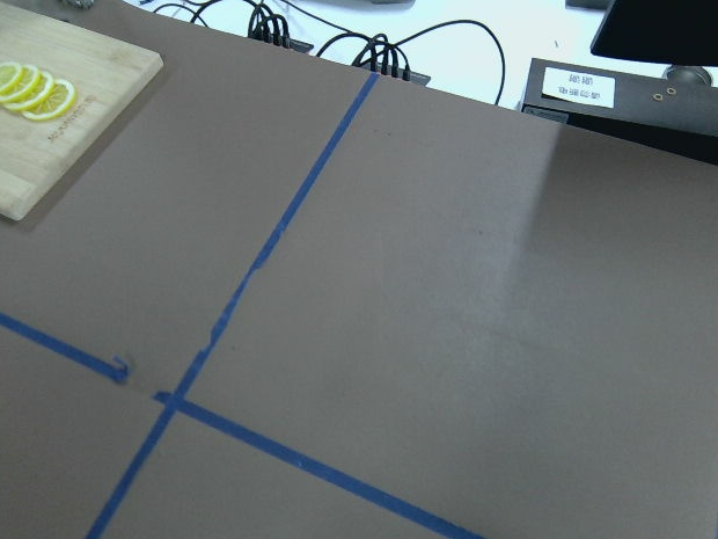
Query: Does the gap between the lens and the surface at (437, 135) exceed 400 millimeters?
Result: Yes.
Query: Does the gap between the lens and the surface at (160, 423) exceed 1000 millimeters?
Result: No.
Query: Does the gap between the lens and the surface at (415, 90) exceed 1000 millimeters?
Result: No.
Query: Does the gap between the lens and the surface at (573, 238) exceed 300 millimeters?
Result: Yes.
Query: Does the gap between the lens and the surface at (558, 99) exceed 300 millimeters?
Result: Yes.
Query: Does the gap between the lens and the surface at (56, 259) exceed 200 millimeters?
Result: Yes.
